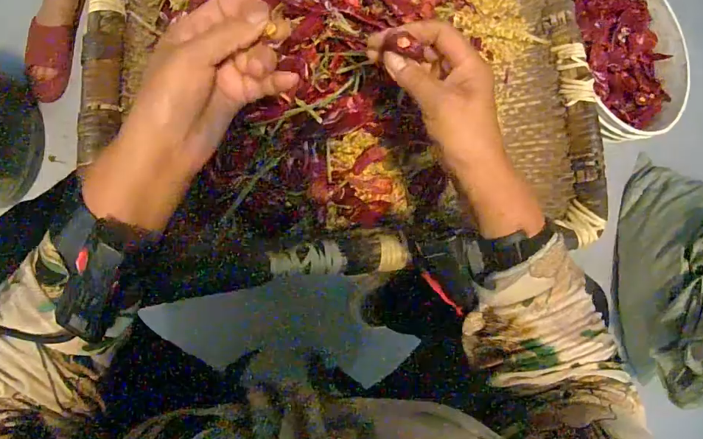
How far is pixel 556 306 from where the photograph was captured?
32.6 cm

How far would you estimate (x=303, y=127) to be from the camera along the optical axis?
1.504 ft

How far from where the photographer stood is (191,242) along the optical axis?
11.48 inches

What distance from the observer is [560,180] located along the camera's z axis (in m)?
0.509

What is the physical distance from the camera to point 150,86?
9.45 inches

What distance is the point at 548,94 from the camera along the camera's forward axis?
52.1 cm

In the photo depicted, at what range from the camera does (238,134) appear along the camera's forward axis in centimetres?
40.3

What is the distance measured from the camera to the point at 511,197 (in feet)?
1.047

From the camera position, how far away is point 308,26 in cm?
43.0
